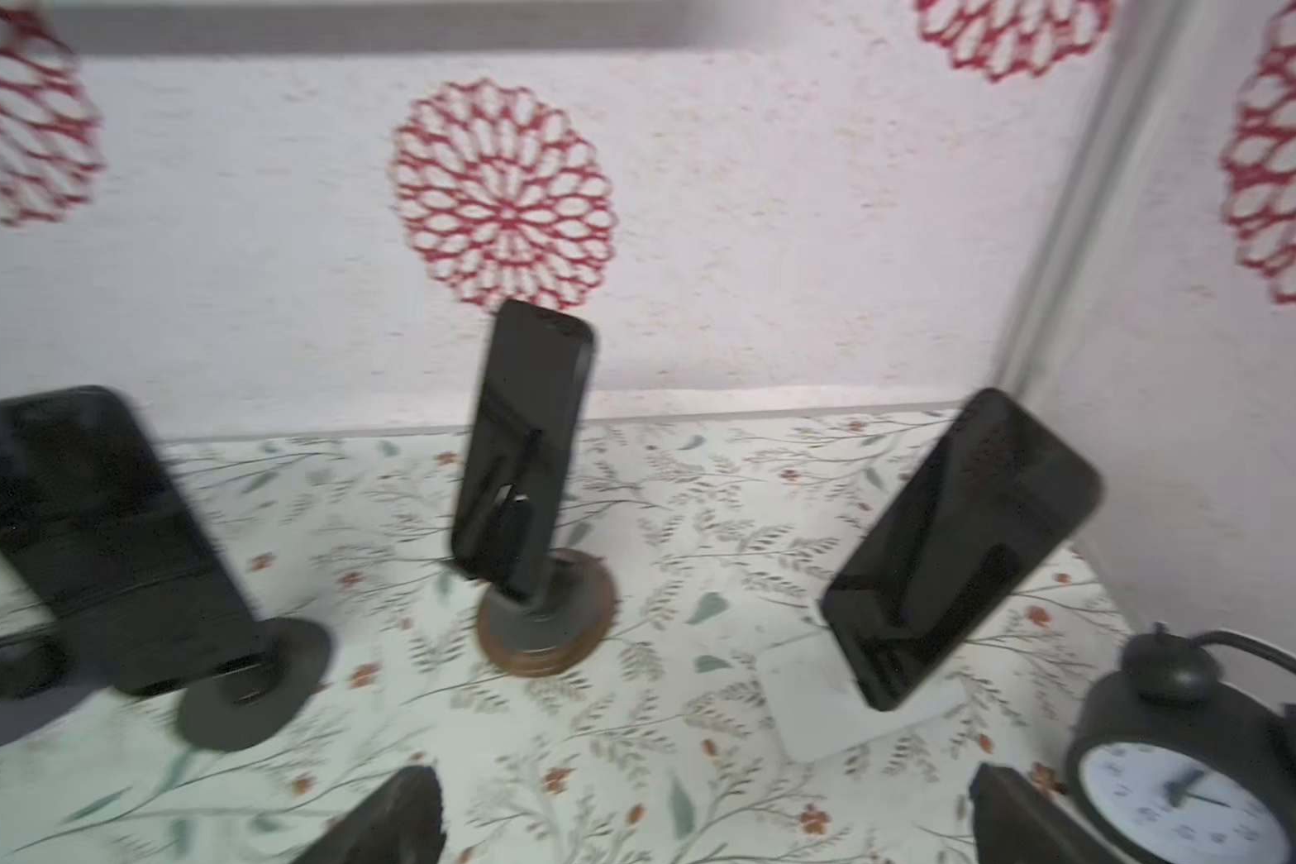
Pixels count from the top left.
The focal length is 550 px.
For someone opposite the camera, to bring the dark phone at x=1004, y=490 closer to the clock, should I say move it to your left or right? left
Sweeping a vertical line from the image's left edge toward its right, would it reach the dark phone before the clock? yes
